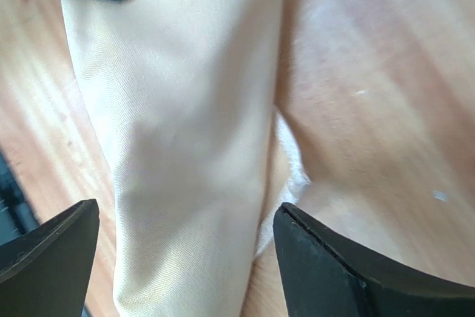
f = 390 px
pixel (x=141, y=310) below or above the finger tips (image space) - Below.
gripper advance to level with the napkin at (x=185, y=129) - 4 centimeters.
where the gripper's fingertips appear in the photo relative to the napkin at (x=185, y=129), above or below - Below.
